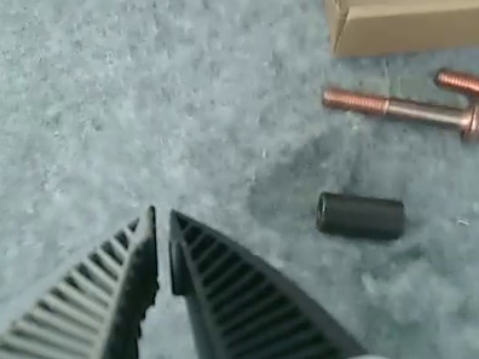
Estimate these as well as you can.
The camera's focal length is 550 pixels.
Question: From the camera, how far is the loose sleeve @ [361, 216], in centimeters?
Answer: 21.5 cm

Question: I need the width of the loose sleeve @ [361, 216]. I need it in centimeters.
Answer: 1.7 cm

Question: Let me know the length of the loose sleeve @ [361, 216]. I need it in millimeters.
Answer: 33 mm

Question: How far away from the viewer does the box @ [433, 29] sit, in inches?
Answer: 8.9 in

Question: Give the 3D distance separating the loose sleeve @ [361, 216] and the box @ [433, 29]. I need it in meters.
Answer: 0.083 m

